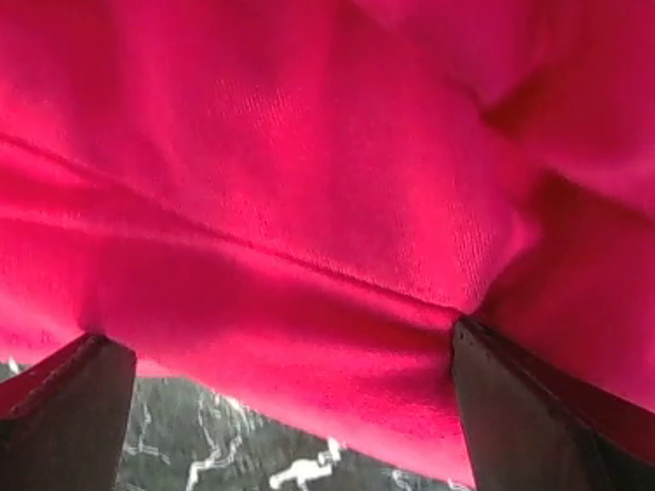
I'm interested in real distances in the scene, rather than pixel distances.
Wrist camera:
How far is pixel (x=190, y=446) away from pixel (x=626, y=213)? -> About 0.141 m.
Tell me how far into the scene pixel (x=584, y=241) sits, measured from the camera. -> About 0.132 m.
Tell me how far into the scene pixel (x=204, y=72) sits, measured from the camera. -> About 0.118 m.
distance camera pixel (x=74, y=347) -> About 0.124 m.
